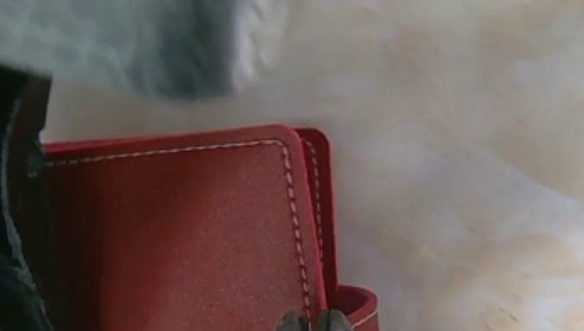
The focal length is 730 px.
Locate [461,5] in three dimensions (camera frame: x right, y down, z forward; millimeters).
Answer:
(41, -38, 177)

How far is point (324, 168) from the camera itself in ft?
0.593

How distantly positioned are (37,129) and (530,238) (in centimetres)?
12.1

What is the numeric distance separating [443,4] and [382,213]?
53mm

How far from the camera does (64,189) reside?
15.9cm

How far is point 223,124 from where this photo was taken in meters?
0.185

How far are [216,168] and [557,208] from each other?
0.291 ft

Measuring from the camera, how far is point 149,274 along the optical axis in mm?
161

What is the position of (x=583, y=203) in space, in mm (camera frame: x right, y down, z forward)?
(74, 10, 182)

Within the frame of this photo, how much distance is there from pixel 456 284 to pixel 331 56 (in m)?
0.066

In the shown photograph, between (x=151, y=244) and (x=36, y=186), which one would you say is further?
(x=151, y=244)

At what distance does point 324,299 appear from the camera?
0.157 m

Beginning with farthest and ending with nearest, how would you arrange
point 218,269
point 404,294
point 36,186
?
1. point 404,294
2. point 218,269
3. point 36,186

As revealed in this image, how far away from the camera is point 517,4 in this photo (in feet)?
0.577

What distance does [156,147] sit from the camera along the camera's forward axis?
154 millimetres

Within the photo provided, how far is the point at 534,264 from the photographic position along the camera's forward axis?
0.185 metres

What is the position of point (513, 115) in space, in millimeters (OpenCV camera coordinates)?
(55, -12, 180)

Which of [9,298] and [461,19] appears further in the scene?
[461,19]

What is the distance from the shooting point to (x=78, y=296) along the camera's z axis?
16.5 cm

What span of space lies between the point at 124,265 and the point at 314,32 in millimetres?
71

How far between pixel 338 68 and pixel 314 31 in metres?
0.011

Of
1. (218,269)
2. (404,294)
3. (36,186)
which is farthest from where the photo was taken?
(404,294)

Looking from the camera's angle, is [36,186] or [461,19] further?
[461,19]
